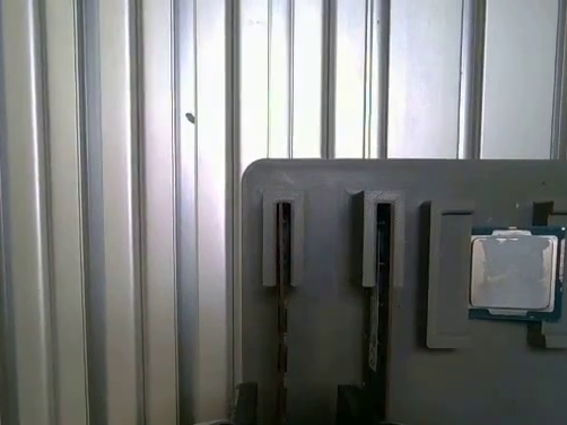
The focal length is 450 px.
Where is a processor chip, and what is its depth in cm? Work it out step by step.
Pixel: (517, 262)
Endpoints: (471, 271), (563, 274)
Apparent span = √((563 - 471)² + (274 - 271)²) = 92 px
Physical span ≈ 3.4 cm
Depth = focal length · physical span / apparent span = 450 · 3.4 / 92 = 16.6 cm
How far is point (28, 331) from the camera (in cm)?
19.2
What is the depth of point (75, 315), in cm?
19.2
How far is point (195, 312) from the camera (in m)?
0.19
